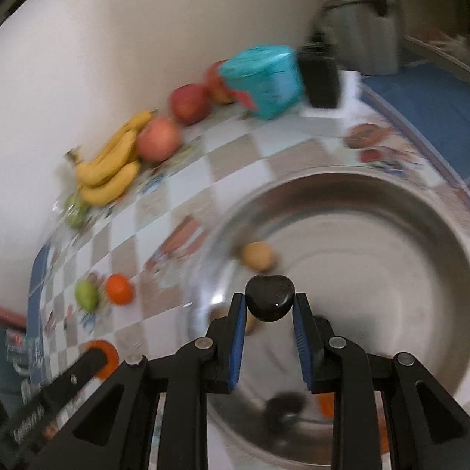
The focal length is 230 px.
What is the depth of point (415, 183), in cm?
17.7
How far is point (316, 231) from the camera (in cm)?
19.4
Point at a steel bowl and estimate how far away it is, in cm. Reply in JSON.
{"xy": [426, 246], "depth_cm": 14.6}
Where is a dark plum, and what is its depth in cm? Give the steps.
Pixel: (269, 297)
Endpoints: (269, 276), (270, 322)
Size in the image = sqrt((270 - 269)^2 + (322 - 276)^2) = 46 px
Actual size ≈ 2.5 cm
Depth = focal length * actual size / size in the image = 230 * 2.5 / 46 = 12.5 cm
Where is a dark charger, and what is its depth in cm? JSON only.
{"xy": [318, 79], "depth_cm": 17.6}
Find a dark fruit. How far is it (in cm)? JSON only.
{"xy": [281, 405], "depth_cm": 13.3}
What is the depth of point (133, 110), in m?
0.348
